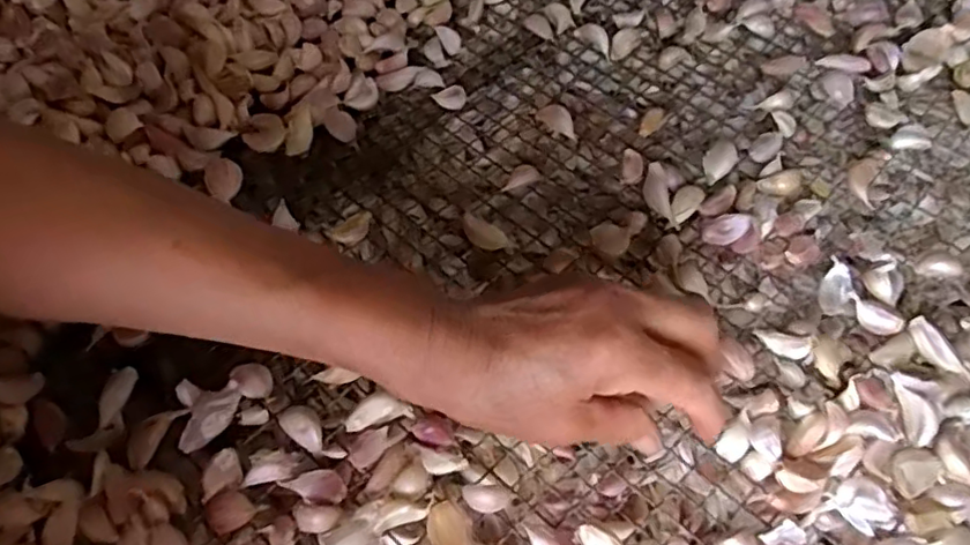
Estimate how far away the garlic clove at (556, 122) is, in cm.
43.3
